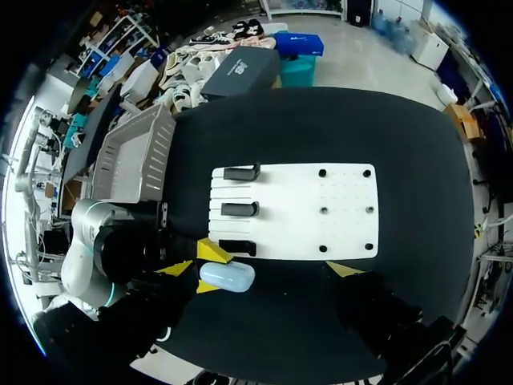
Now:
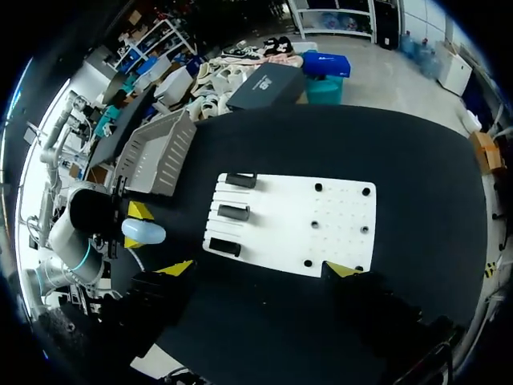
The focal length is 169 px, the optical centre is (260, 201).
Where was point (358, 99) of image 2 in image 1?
[330, 77]
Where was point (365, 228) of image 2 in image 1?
[370, 208]
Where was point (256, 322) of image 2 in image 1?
[280, 314]
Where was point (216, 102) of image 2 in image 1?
[188, 92]
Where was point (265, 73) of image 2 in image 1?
[240, 57]
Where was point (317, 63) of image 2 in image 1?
[289, 44]
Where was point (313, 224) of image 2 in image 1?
[322, 210]
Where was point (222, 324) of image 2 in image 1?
[245, 323]
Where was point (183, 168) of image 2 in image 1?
[167, 168]
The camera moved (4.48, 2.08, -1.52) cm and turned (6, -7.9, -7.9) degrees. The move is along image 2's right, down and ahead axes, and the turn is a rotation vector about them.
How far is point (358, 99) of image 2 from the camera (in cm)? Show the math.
Same point in image 1: (330, 77)
Lens distortion: too large to triangulate
Depth by eye ≈ 111.1 cm
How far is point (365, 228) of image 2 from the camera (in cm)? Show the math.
Same point in image 1: (370, 208)
Lens distortion: too large to triangulate
Depth by eye ≈ 21.5 cm
